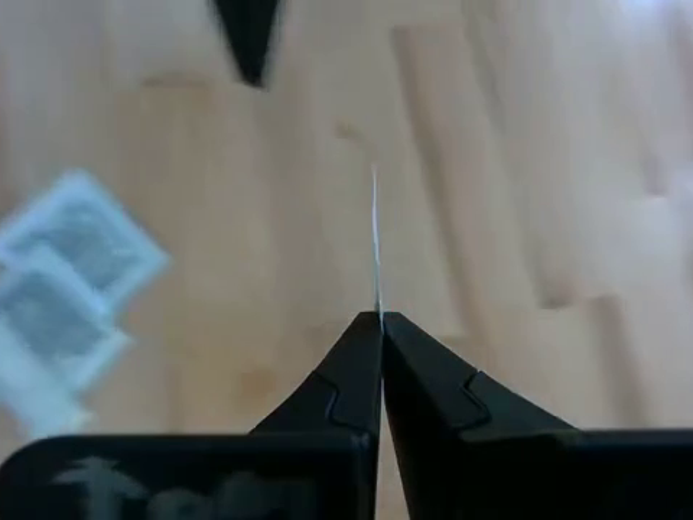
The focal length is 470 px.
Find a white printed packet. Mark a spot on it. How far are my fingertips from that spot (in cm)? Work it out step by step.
Where the fingertips would meet: at (392, 339), depth ≈ 10.9 cm
White printed packet: at (77, 221), depth ≈ 19.8 cm
Forward = object depth − fingertip depth = 19.8 − 10.9 = 8.9 cm
Right of the fingertips ≈ -12.4 cm
Down from the fingertips ≈ -3.4 cm
Total distance = √(forward² + right² + down²) = √(8.9² + (-12.4)² + (-3.4)²) = 15.6 cm
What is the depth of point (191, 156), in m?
0.210
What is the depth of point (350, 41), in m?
0.229
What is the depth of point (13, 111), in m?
0.200
